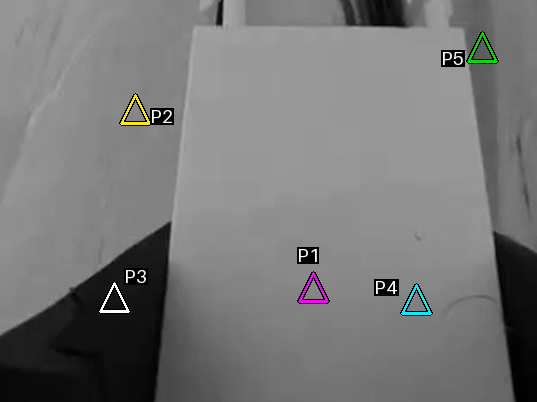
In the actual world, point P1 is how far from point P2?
8.8 cm
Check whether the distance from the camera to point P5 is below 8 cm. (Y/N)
N
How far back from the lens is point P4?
8.6 cm
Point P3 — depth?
7.4 cm
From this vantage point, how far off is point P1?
8.7 cm
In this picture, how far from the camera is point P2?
15.3 cm
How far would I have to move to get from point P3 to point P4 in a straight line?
4.4 cm
